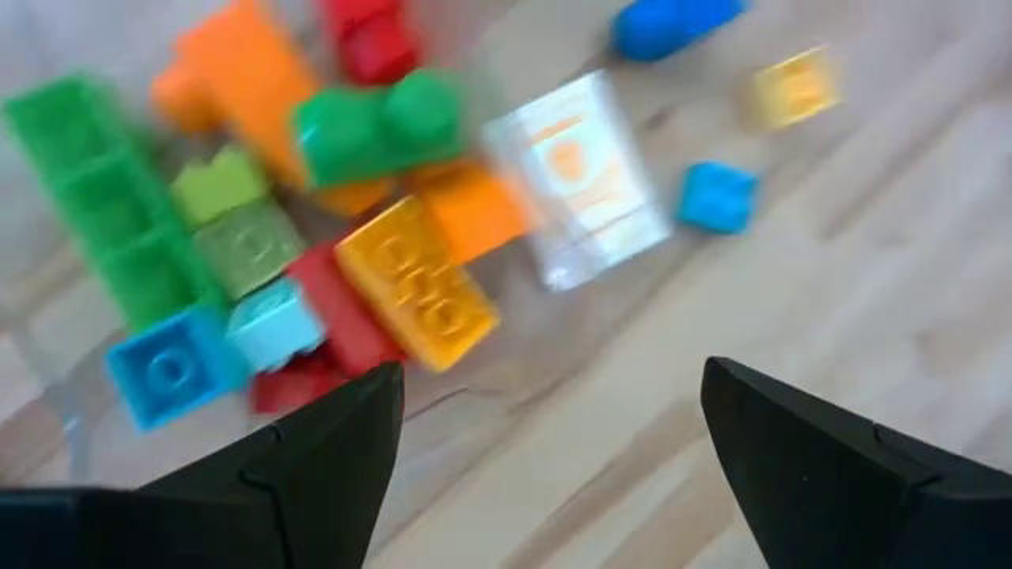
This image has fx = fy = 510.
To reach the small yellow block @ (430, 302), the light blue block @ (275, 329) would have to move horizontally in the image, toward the right.
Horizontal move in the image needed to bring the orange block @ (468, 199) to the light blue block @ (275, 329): left.
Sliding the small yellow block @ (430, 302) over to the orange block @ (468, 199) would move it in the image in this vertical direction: up.
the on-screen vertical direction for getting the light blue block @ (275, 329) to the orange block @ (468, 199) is up
